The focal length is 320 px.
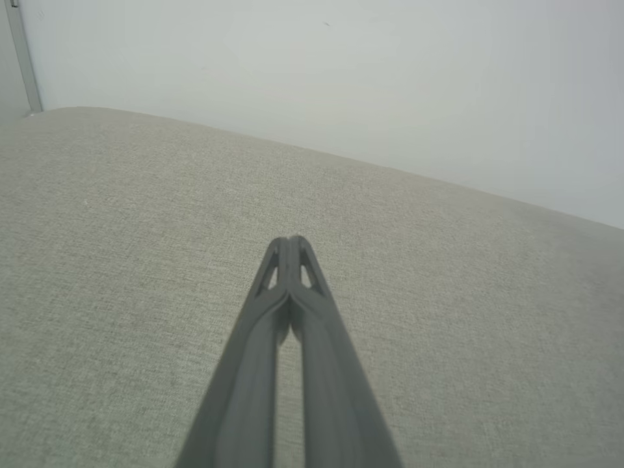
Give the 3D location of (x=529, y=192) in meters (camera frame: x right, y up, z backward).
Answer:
(0.477, 0.092, -0.698)

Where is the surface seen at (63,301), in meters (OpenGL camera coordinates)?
(-0.158, -0.043, -0.197)

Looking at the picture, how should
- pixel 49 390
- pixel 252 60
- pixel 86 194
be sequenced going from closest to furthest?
1. pixel 49 390
2. pixel 86 194
3. pixel 252 60

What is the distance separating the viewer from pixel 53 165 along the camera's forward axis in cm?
30.4

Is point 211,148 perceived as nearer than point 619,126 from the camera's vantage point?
Yes

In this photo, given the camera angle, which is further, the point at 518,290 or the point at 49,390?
the point at 518,290

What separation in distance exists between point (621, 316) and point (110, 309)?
0.449 metres

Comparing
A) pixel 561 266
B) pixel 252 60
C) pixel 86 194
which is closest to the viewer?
pixel 86 194

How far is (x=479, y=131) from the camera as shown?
2.056 feet

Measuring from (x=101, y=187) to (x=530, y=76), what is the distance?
697 mm

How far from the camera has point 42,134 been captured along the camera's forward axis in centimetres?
36.0

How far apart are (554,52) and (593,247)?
0.359 metres

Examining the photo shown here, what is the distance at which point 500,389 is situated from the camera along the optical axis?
8.75 inches

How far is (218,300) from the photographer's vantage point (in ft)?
0.730

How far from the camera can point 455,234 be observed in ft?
1.169

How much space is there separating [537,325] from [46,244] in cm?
39.8

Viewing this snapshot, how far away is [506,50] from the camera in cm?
54.3

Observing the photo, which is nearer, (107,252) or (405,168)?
(107,252)

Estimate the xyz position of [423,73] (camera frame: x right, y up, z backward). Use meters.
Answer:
(0.203, 0.293, -0.571)

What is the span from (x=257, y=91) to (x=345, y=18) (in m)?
0.201

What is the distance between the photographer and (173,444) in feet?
0.522

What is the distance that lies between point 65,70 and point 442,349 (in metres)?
0.806

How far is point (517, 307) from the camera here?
0.285 m
